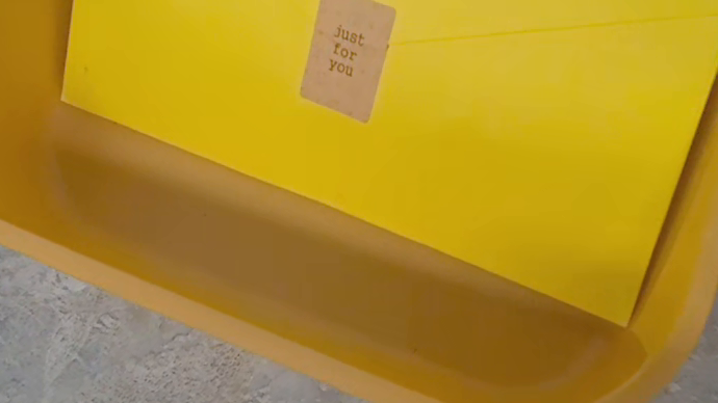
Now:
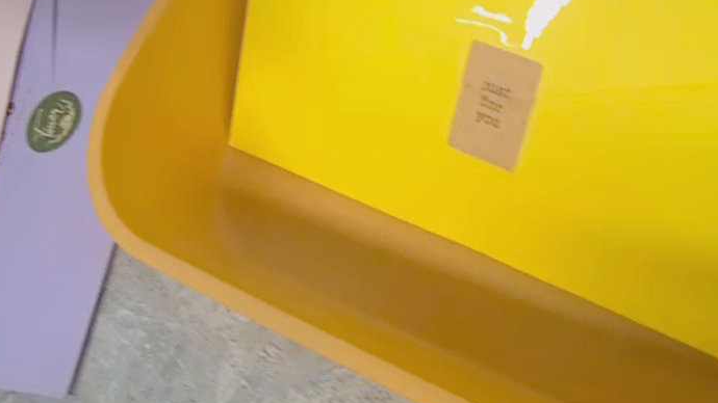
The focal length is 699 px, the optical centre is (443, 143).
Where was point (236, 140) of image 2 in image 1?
[68, 95]
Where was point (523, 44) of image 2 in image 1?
out of view
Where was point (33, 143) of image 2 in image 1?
out of view
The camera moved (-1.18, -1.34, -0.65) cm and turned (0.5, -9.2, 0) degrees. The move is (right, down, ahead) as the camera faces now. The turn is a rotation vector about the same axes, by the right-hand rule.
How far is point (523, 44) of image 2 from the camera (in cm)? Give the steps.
In image 1: out of view, so can't triangulate
Depth ≈ 22.5 cm
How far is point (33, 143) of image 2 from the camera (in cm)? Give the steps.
In image 1: out of view, so can't triangulate
Depth ≈ 33.3 cm
